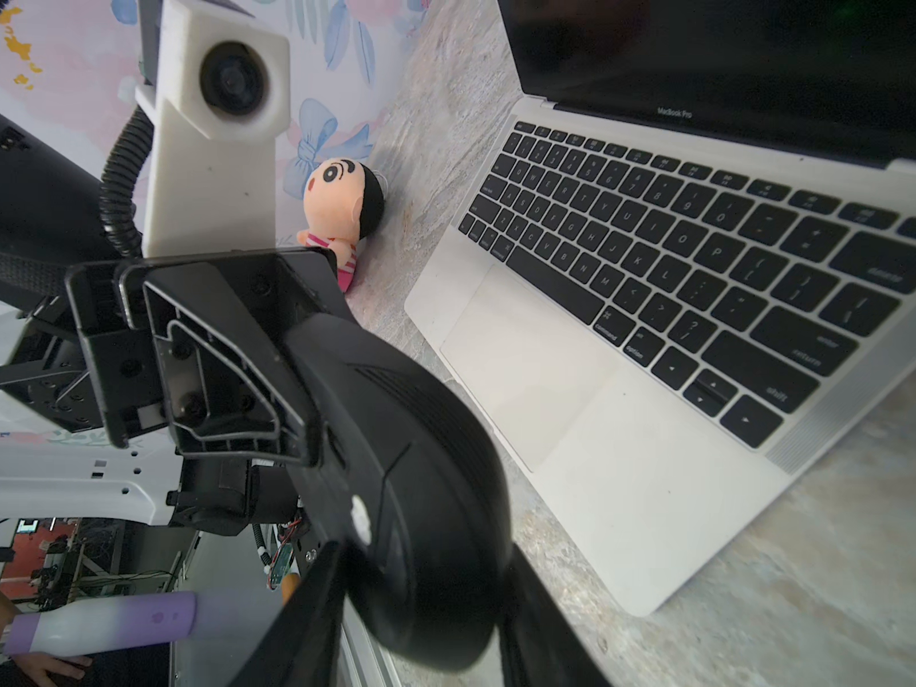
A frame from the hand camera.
What is the full left/right, up/down, forward/back move of the jaws toward the black oval mouse at (422, 476)?
A) 1mm to the left; 33mm up; 7mm back B) 1mm to the left; 33mm down; 7mm back
A) 1mm to the left; 33mm up; 7mm back
how far left right up down to get on the plush doll at (342, 205)
A) 107mm to the right; 19mm up B) 107mm to the left; 19mm up
B) 107mm to the left; 19mm up
Would moving the gripper 300mm in its pointing direction leave it still before the plush doll at (342, 205)?
A) No B) Yes
B) Yes
